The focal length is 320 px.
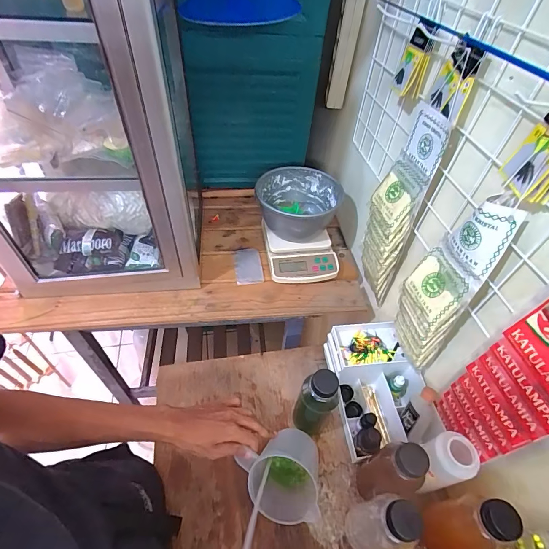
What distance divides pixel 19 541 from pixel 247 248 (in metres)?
0.63

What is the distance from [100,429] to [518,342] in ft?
1.69

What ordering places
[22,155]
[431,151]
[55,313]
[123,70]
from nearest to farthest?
[123,70]
[431,151]
[22,155]
[55,313]

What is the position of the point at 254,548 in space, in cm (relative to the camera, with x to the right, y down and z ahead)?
(-3.2, 42.3, 49.7)

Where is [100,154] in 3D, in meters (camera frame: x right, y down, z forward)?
(-0.305, -0.211, 0.564)

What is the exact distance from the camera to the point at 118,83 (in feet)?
1.39

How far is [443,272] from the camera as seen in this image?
0.46 m

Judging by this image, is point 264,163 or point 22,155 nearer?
point 22,155

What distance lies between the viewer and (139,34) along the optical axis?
39.7 cm

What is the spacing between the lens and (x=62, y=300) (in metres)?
0.67

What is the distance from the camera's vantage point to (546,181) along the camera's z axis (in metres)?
0.33

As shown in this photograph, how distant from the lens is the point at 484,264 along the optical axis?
39.9 cm

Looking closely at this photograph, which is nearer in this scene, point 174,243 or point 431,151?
point 431,151

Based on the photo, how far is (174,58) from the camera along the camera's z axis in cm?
65.6

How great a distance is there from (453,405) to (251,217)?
638 millimetres

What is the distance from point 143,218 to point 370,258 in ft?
1.63

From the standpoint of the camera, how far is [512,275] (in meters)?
0.40

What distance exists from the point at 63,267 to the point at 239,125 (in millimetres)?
537

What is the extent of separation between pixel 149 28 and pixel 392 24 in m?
0.40

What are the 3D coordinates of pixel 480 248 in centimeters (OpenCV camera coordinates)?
(25.2, -3.1, 39.4)

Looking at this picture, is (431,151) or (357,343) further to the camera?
(357,343)

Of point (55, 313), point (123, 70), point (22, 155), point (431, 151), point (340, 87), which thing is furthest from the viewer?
point (340, 87)

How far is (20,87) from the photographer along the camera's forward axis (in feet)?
1.83
